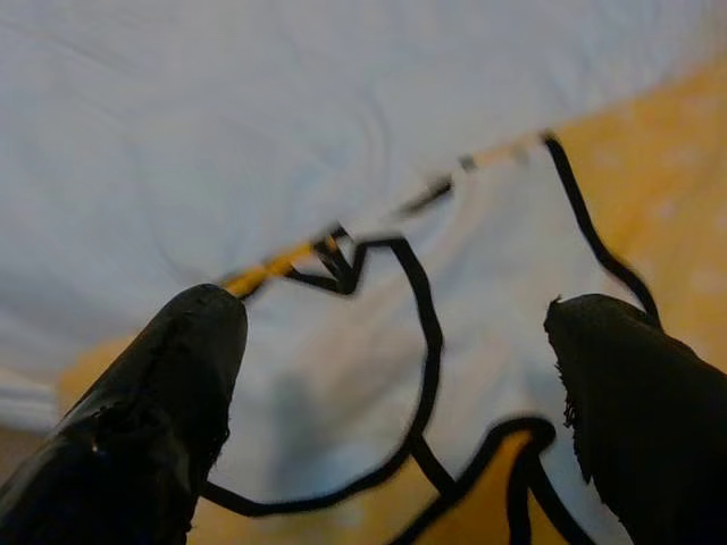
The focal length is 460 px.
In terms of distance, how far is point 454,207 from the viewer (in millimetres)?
170

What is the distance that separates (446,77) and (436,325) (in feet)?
0.420

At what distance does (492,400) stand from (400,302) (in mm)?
43

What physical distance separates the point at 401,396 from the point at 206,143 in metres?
0.135

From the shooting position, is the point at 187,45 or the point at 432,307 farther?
the point at 187,45

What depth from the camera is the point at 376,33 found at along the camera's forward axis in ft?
0.760

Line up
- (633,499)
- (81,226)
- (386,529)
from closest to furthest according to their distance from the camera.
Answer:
1. (633,499)
2. (386,529)
3. (81,226)

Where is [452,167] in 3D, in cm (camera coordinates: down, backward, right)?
(-4.2, -18.7, 3.6)

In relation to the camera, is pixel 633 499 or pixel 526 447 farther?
pixel 526 447

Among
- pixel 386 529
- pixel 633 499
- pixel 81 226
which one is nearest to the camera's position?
pixel 633 499

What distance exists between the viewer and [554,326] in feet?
0.334

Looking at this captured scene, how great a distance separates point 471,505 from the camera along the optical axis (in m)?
0.143

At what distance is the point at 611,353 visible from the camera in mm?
81

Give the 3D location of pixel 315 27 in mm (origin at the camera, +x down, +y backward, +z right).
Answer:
(-123, -233, -24)

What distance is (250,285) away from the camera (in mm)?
169

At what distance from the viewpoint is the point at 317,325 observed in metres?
0.157

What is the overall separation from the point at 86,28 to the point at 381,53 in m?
0.146

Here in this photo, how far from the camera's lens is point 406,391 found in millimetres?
148

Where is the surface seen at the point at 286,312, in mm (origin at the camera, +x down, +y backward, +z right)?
(15, -160, -27)

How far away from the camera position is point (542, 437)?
0.476 ft

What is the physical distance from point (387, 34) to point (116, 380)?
21.9 cm

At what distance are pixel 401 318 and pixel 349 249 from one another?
33mm

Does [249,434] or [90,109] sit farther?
[90,109]
